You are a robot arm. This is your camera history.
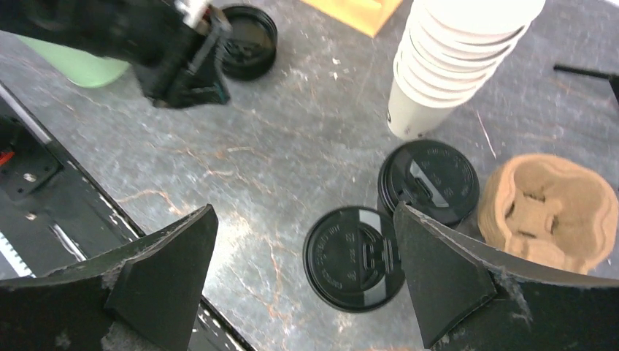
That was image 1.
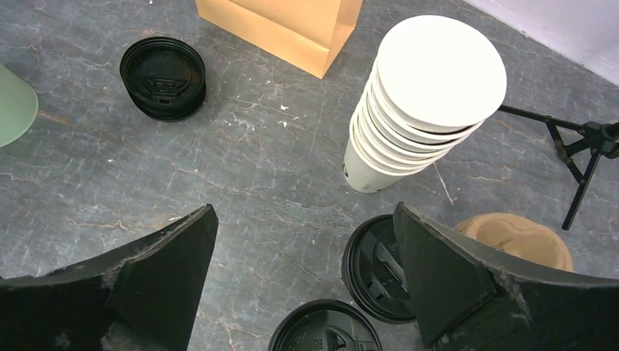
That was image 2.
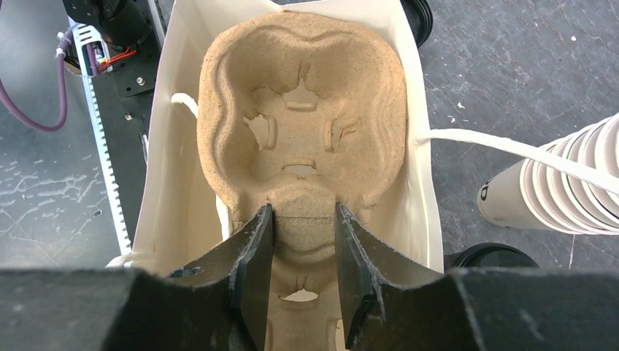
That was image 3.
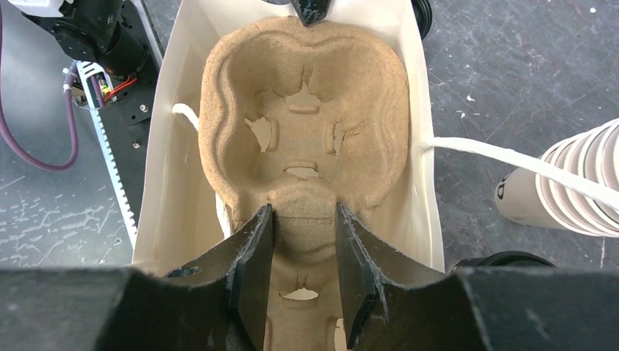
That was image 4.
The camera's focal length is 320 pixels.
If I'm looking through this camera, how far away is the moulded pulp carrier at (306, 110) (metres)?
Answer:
0.198m
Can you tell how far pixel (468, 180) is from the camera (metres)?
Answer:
0.391m
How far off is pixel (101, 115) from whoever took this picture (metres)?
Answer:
0.455m
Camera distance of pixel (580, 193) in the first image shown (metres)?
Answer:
0.320m
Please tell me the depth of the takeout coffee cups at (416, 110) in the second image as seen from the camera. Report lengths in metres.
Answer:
0.199m
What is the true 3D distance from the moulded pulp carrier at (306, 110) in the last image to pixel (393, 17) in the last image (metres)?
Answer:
0.070m
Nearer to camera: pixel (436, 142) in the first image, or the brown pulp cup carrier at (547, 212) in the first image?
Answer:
pixel (436, 142) in the first image
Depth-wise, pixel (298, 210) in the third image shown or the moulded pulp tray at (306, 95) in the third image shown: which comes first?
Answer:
pixel (298, 210) in the third image shown
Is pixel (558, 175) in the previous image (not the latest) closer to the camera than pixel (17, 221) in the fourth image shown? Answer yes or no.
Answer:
yes
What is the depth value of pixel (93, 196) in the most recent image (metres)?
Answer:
0.434m
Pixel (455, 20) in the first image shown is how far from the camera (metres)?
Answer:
0.219m
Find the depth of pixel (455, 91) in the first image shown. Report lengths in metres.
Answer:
0.290m
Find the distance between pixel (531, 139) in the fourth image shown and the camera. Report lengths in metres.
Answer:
0.393m
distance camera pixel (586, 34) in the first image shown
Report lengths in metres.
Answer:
0.463m
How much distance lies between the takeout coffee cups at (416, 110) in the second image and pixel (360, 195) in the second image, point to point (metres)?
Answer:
0.210m
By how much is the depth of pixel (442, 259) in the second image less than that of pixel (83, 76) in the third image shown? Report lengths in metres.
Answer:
0.351m
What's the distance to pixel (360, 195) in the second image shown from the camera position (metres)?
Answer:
0.399m
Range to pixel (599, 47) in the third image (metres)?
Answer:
0.451m
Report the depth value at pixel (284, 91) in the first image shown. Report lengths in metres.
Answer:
0.452m
